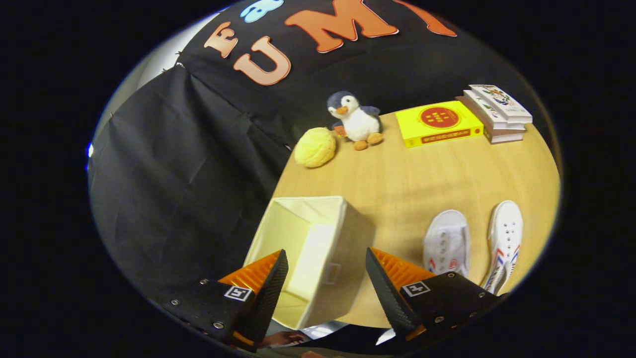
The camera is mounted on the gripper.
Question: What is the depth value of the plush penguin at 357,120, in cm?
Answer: about 47.1 cm

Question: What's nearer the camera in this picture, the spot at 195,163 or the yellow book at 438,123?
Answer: the yellow book at 438,123

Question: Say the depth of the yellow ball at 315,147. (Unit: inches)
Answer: about 21.2 in

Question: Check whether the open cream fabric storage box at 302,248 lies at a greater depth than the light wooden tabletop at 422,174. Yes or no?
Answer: yes

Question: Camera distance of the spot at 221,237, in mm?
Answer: about 775 mm

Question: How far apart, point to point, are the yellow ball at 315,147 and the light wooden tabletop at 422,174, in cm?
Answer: about 34.7 cm

